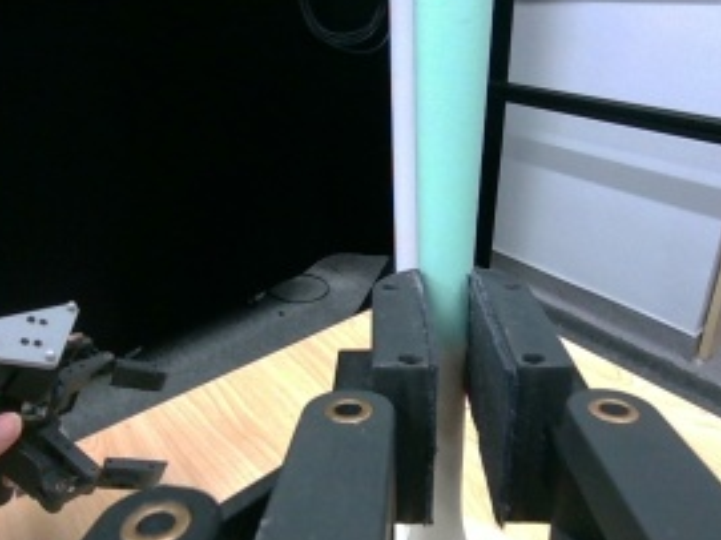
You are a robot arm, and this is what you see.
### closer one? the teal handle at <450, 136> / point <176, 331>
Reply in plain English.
In the depth comparison of the teal handle at <450, 136> and point <176, 331>, the closer one is the teal handle at <450, 136>.

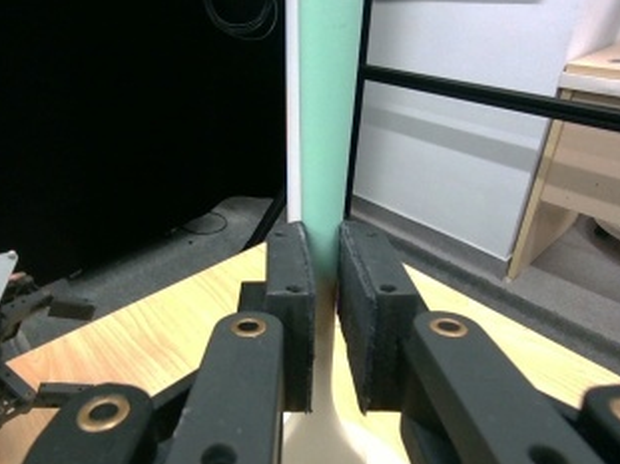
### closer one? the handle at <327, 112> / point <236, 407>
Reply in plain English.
In the depth comparison of the handle at <327, 112> and point <236, 407>, the closer one is point <236, 407>.

